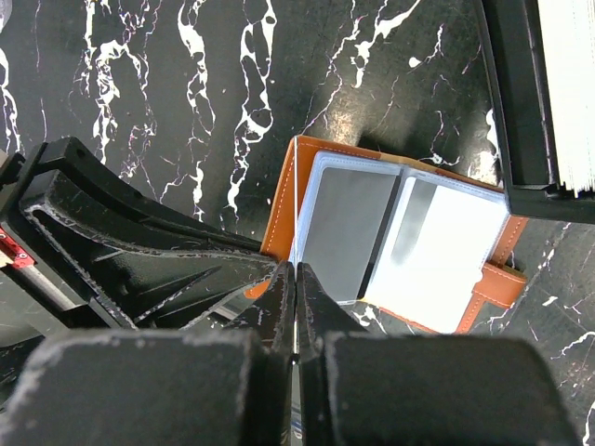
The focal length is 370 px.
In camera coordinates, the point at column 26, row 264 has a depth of 5.2 in.
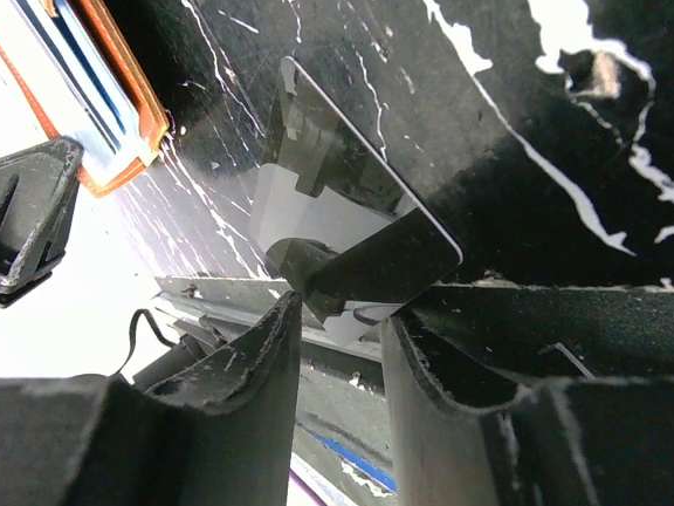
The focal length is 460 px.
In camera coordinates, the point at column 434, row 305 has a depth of 5.3 in.
